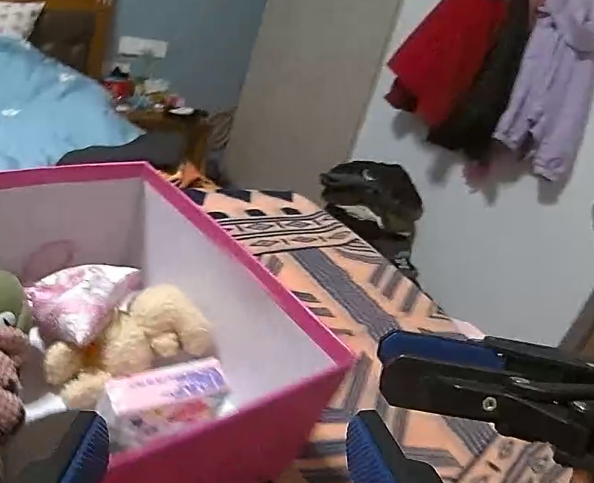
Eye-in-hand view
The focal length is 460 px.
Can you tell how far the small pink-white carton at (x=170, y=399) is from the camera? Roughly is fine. The depth is 23 cm.
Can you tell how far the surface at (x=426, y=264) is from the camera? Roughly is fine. The depth is 176 cm.
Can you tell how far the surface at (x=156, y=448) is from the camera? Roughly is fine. The depth is 15 cm.
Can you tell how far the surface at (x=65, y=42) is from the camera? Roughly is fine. The depth is 172 cm.
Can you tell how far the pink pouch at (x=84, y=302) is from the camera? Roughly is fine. The depth is 27 cm.
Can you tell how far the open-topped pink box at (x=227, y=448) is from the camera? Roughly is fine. The depth is 19 cm.
